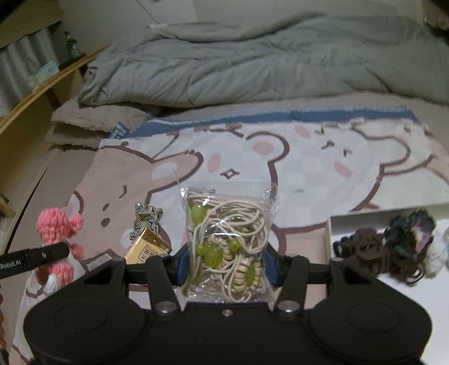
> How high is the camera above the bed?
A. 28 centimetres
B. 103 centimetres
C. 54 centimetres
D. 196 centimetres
A.
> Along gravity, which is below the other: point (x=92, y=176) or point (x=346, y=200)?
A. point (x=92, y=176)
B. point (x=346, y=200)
B.
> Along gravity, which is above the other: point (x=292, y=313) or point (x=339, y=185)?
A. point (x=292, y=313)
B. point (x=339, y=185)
A.
